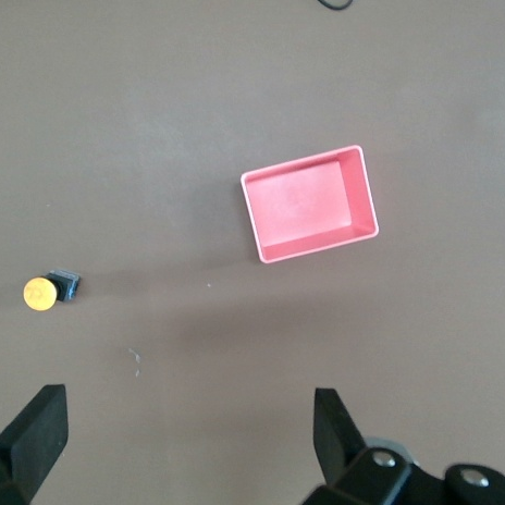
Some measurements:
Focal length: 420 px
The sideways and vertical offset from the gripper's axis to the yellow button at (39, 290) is 19.8 centimeters left and 2.9 centimeters down.
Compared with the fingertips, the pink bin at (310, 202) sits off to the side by 13.1 centimeters right.
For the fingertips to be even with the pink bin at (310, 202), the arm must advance 40.4 centimeters.
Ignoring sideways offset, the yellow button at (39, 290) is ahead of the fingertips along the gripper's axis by 32.4 centimeters.
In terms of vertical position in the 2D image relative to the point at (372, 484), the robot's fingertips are further up.
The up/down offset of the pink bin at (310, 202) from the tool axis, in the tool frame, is 7.0 centimeters up.
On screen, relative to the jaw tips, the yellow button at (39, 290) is higher.
